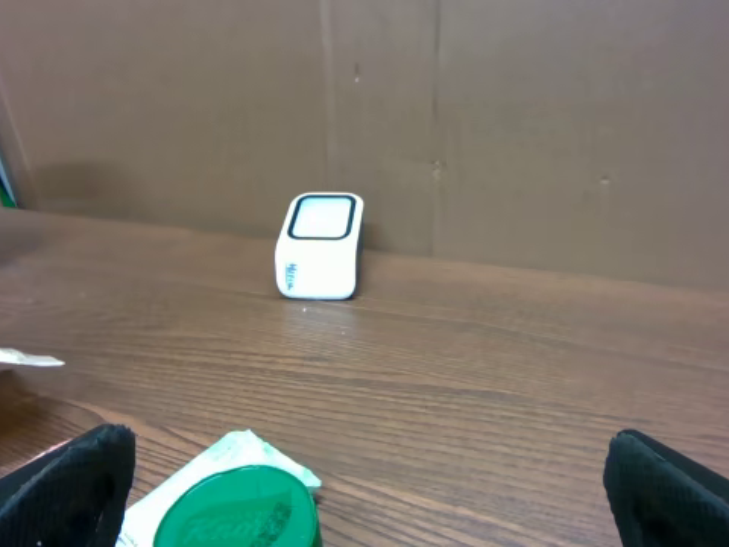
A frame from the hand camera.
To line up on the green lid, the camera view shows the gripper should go down.
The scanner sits 0.45 m from the gripper's fingertips.
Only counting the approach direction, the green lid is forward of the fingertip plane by 0.08 m.
